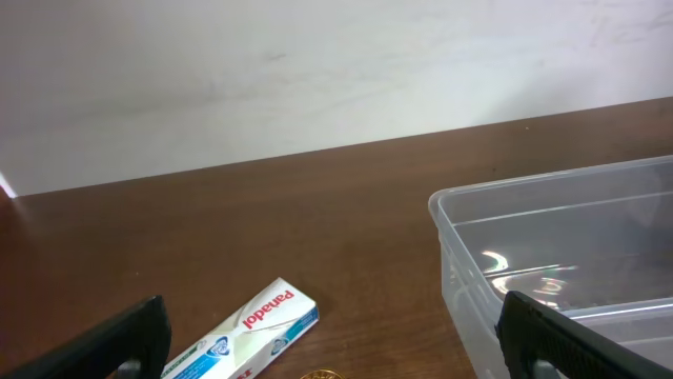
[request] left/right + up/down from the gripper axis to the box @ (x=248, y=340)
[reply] 67 mm left, 141 mm down.
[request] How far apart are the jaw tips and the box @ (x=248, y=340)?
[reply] 190 mm.
